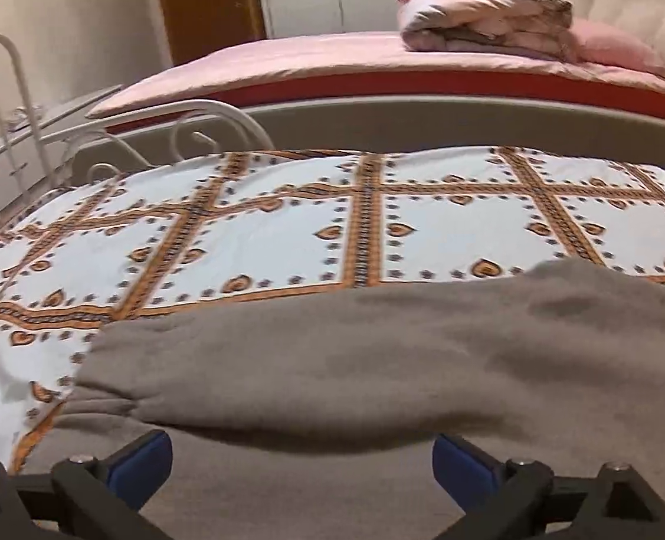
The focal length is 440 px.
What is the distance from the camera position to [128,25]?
313.8cm

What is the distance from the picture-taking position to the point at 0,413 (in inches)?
9.56

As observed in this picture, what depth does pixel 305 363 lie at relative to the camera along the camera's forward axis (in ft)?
0.73

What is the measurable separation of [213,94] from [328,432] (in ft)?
3.70

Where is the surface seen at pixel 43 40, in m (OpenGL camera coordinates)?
(-1.822, 1.601, -2.140)

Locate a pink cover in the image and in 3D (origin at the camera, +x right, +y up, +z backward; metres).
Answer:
(374,62), at (0.116, 0.551, -1.068)

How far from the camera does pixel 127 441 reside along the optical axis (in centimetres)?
17.9

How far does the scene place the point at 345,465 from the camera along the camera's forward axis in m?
0.19

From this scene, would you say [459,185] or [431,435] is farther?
[459,185]

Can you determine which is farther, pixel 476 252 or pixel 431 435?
pixel 476 252

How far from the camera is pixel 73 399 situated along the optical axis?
199 millimetres

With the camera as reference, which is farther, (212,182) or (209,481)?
(212,182)

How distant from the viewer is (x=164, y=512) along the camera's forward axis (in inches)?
6.15

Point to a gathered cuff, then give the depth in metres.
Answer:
(102,404), 0.193 metres

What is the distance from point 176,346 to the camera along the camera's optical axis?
22.8 cm

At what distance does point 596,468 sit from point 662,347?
0.12 meters

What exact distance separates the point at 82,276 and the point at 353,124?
0.84m

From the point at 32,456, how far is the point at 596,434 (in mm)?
290

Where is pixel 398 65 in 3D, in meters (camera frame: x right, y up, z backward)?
(0.176, 0.538, -1.055)

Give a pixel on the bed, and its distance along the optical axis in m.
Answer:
[256, 239], 0.410 m
